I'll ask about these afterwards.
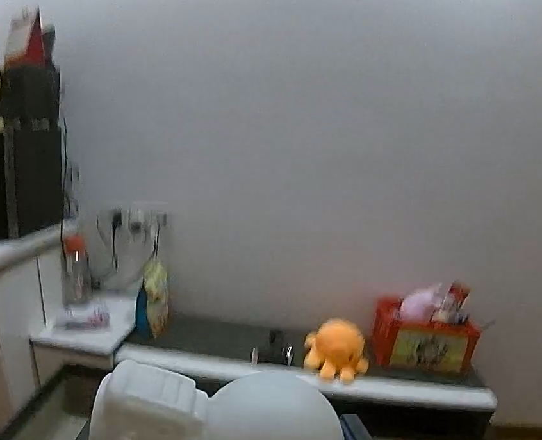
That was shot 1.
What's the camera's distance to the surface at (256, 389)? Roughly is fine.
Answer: Roughly 9 centimetres.
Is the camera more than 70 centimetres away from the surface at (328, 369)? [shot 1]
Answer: Yes.
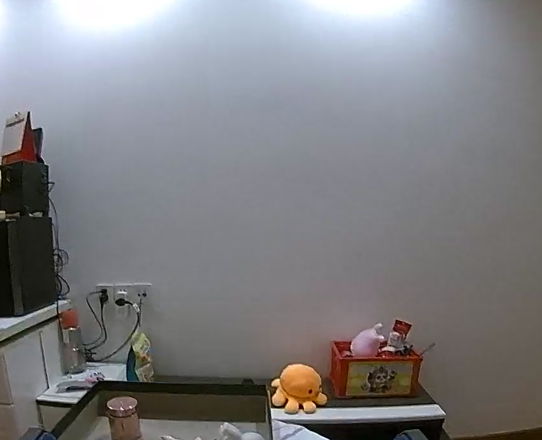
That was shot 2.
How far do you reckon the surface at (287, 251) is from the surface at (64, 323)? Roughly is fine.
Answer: Roughly 92 centimetres.
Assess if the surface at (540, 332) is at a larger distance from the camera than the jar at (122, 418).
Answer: Yes.
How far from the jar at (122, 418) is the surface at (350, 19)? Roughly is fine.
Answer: Roughly 171 centimetres.
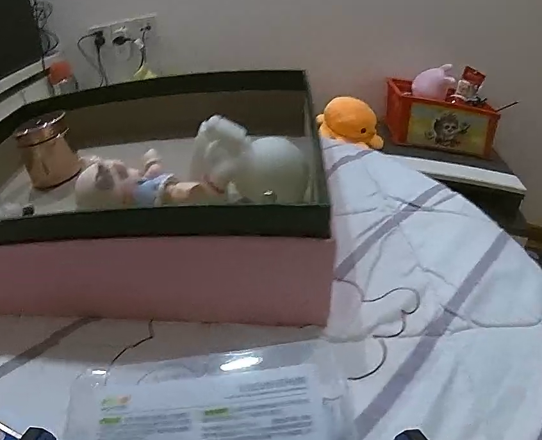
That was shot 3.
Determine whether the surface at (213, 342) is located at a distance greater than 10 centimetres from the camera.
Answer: Yes.
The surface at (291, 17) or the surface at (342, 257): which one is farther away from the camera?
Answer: The surface at (291, 17).
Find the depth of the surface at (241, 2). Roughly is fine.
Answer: Roughly 110 centimetres.
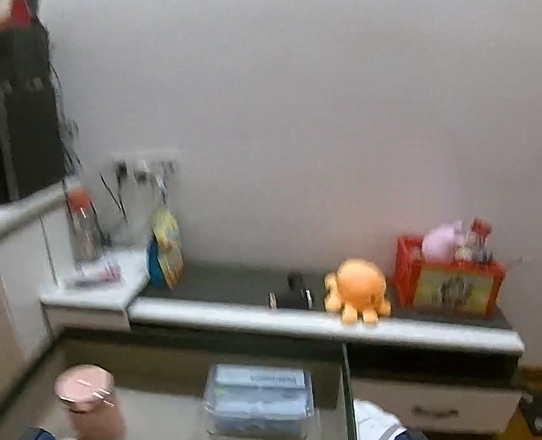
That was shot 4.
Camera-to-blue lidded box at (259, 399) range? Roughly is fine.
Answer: Roughly 30 centimetres.
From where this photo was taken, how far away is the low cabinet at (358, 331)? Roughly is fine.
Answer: Roughly 97 centimetres.
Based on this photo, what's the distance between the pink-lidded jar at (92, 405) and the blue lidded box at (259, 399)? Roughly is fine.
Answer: Roughly 13 centimetres.
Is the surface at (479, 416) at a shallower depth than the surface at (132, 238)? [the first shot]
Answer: Yes.
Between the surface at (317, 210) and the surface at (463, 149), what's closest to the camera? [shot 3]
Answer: The surface at (317, 210).
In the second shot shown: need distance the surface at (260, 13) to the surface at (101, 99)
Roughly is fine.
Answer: Roughly 76 centimetres.
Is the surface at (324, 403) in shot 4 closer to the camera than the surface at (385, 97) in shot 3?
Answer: Yes.
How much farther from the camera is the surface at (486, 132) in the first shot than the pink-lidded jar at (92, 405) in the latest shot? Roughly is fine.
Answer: 95 centimetres.
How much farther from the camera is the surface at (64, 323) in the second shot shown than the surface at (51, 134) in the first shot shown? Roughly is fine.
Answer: 18 centimetres.
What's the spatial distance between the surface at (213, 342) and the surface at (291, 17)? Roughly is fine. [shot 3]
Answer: Roughly 119 centimetres.
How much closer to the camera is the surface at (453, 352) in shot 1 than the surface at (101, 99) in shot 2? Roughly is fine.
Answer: 45 centimetres.
